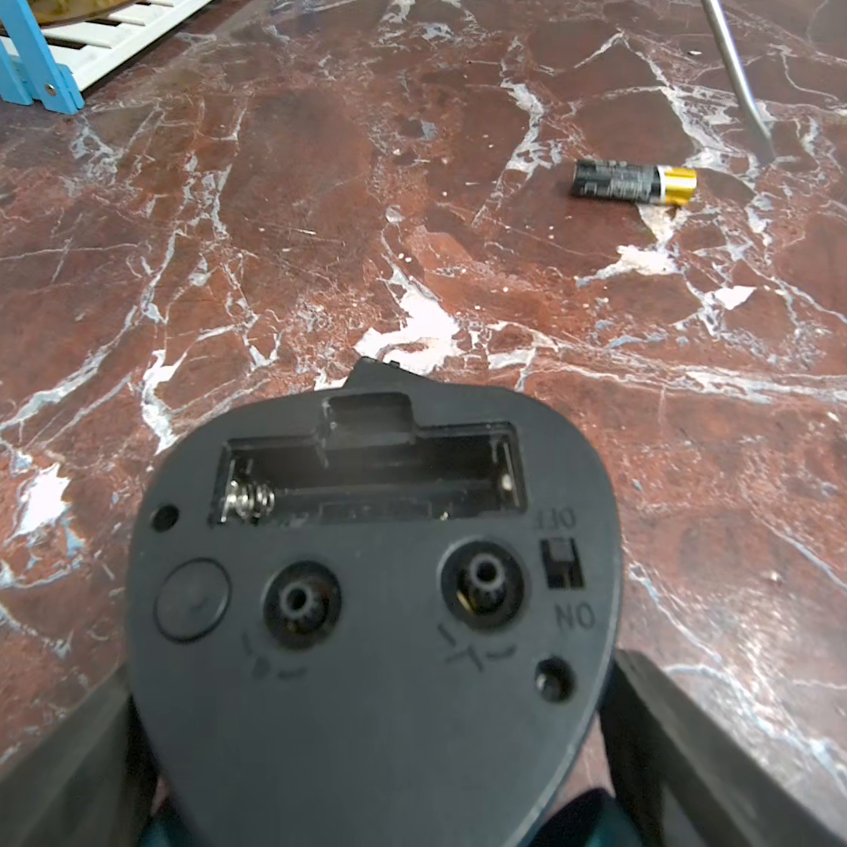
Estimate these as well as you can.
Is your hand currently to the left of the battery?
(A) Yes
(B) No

(A)

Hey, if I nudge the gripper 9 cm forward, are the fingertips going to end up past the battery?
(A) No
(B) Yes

(A)

